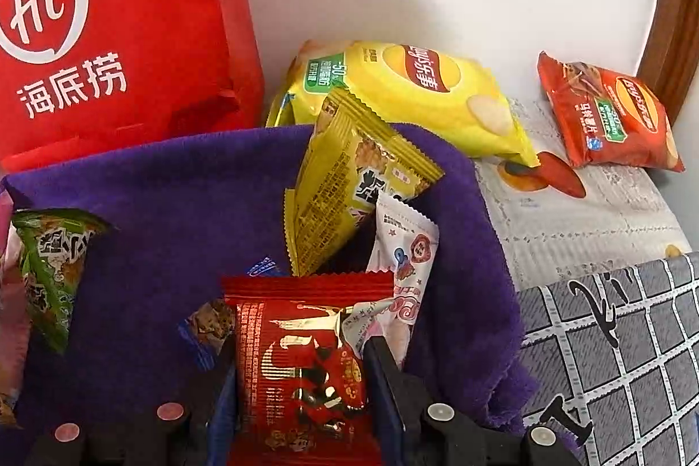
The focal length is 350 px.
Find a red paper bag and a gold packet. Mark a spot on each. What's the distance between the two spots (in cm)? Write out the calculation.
Red paper bag: at (70, 27), depth ≈ 13.4 cm
Gold packet: at (345, 187), depth ≈ 14.7 cm
Gap across the image ≈ 18.0 cm
Depth gap = 14.7 − 13.4 = 1.3 cm
Total distance = √(gap across the image² + depth gap²) = √(18.0² + 1.3²) = 18.0 cm
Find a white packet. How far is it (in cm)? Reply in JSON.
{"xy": [402, 255], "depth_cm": 14.6}
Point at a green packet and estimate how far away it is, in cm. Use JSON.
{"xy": [53, 267], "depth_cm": 15.0}
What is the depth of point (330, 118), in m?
0.137
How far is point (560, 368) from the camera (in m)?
0.132
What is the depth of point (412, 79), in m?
0.212
